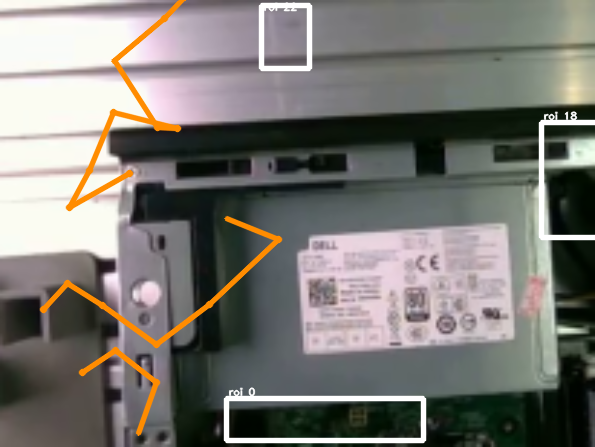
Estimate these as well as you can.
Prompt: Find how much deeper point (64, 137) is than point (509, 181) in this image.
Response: Approximately 0.182 metres.

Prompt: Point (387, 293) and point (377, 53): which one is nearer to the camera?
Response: Point (387, 293).

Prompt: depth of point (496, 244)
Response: Approximately 0.218 metres.

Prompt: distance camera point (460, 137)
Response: 0.210 metres, roughly.

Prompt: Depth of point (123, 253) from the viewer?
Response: 0.218 metres.

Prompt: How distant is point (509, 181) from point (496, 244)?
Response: Somewhere around 0.024 metres.

